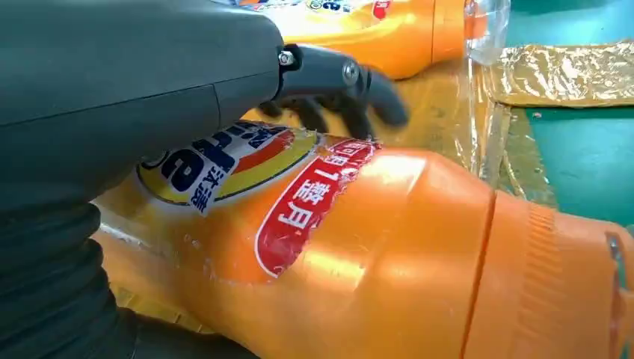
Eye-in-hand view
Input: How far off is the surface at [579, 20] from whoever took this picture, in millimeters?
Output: 192 mm
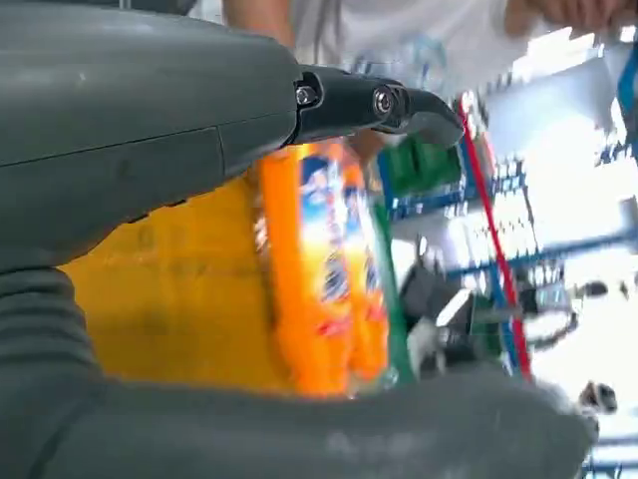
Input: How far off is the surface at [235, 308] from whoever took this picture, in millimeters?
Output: 380 mm
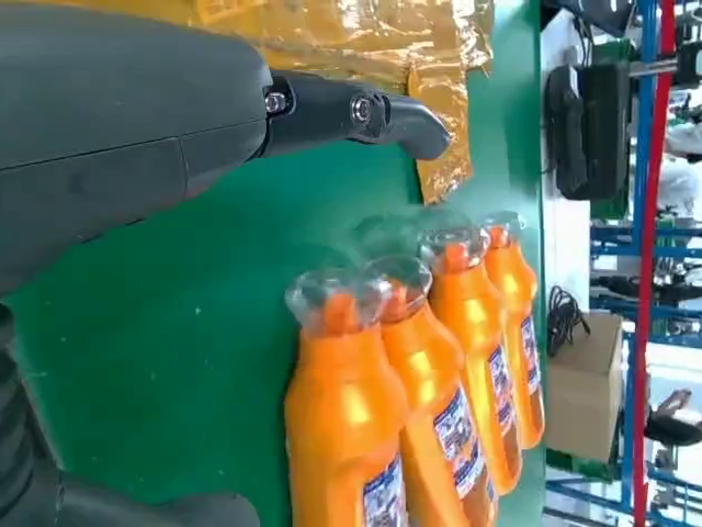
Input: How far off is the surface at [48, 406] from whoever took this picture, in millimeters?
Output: 183 mm
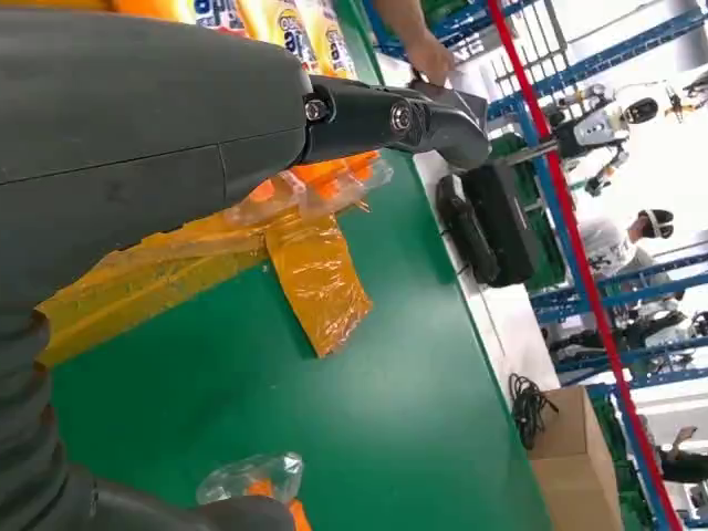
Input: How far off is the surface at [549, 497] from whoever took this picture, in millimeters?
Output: 817 mm
